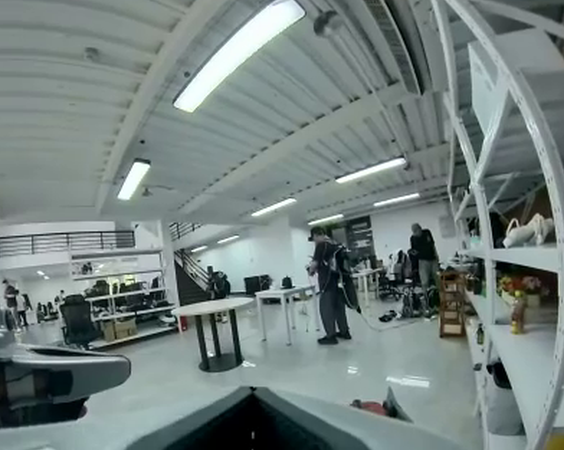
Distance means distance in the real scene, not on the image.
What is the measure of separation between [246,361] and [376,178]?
185.83 inches

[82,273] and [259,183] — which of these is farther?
[259,183]

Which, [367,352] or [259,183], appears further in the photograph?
[259,183]

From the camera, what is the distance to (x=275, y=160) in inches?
129.95

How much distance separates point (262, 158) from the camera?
3405mm

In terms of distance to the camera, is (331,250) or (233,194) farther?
(233,194)

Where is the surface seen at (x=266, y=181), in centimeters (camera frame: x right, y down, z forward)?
(-30.0, -89.0, 452.9)

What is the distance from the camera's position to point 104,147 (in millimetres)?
2225

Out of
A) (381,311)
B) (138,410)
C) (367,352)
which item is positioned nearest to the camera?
(138,410)

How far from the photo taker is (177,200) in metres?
4.44

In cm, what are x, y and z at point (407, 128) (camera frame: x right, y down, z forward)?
(195.1, -156.4, 321.6)

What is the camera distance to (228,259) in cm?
524.4

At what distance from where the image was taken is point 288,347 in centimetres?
257.1

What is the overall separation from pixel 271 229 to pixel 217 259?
5.117ft

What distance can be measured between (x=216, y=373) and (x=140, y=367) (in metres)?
1.17

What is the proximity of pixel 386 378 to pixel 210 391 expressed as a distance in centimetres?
159.3

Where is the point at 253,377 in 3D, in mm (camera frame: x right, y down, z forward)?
(-253, 1492, 1778)

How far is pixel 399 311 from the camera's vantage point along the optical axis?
3.66 m

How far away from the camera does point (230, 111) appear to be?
242.3 centimetres

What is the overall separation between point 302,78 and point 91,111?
7.015 ft

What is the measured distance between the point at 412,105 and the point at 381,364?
3175 mm

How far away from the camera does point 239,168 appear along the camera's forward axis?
12.083ft

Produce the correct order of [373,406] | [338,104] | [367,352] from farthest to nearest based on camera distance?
[338,104] > [367,352] > [373,406]
